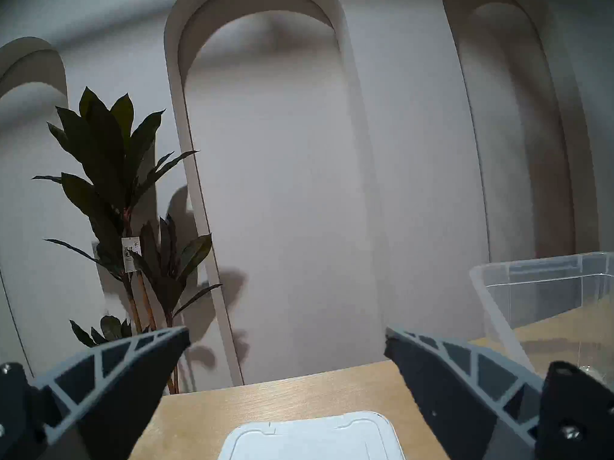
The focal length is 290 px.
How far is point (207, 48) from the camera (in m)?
1.366
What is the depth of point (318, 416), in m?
0.380
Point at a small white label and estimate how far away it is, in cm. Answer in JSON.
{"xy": [129, 243], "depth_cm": 101.6}
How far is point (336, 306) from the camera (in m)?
1.517
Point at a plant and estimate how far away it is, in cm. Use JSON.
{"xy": [113, 330], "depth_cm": 110.8}
